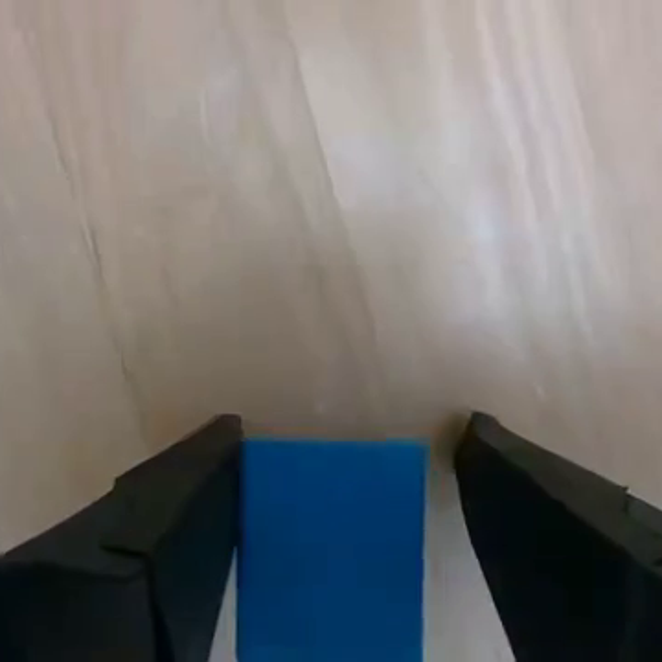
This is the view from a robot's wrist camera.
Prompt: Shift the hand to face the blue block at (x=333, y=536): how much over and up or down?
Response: 0.5 cm to the left, 0.4 cm down

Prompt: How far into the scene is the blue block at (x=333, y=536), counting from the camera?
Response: approximately 9.0 cm

